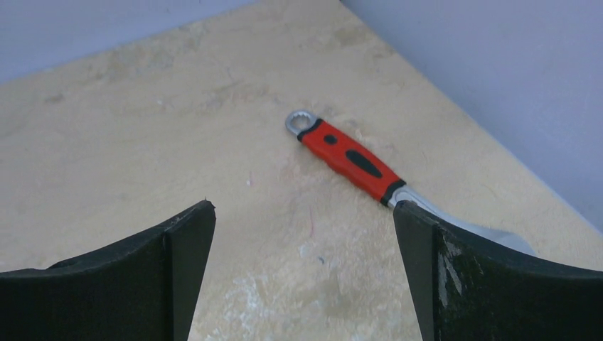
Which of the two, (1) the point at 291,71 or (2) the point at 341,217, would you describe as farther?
(1) the point at 291,71

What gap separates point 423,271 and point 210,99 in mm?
313

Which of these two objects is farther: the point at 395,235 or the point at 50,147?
the point at 50,147

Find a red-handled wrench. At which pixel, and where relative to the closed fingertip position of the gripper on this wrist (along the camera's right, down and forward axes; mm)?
(351, 157), offset (42, -32, 131)

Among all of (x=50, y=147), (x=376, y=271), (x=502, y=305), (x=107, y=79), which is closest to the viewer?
(x=502, y=305)

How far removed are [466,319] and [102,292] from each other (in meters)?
0.092

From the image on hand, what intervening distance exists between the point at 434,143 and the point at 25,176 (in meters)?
0.415

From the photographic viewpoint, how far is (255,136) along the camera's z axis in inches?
12.67

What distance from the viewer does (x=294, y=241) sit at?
0.846ft

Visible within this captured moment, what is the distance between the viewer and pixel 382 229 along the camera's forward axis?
260 millimetres

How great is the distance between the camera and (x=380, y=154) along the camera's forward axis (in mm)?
302

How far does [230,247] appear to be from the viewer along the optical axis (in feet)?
0.847

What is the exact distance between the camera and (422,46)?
1.253ft

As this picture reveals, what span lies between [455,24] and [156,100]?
1.134ft

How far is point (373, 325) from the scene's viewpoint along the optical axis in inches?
8.69

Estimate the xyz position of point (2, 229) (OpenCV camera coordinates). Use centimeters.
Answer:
(-27.8, 4.9, 27.9)

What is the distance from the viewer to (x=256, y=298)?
23.5 cm

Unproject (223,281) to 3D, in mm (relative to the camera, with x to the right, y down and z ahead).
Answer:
(-66, 84, 243)
